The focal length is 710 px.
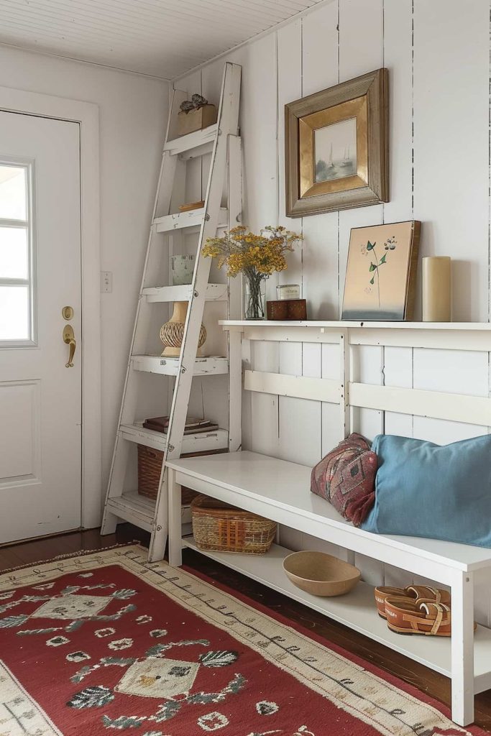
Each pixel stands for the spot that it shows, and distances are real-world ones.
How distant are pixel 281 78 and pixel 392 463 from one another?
5.84ft

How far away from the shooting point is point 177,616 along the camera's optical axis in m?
2.49

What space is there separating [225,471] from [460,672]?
4.11 ft

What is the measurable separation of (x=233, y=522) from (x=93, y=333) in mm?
1274

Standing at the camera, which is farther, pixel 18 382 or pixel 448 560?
pixel 18 382

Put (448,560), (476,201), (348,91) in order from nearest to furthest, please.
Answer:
(448,560), (476,201), (348,91)

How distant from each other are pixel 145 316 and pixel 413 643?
6.92 ft

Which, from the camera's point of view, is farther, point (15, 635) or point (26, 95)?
point (26, 95)

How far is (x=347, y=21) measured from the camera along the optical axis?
2676 mm

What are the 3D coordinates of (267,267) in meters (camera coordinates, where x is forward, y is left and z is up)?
(2.88, -0.09, 0.41)

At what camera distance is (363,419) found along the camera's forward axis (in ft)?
8.72

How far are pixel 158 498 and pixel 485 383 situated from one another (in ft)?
4.91

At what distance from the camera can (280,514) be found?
2.40 m

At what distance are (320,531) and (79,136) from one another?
228 cm

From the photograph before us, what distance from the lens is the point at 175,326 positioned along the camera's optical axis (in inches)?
129

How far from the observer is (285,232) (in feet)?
9.93

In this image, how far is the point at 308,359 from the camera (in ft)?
9.57

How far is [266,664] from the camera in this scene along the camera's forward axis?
215cm

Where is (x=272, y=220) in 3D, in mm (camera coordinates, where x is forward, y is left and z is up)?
(3092, -116, 643)

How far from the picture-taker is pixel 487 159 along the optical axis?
217 centimetres

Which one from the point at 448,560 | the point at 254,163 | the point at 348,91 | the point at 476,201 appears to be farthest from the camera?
the point at 254,163

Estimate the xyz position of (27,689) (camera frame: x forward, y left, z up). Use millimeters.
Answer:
(2031, 623, -920)

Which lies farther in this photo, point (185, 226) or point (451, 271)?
point (185, 226)
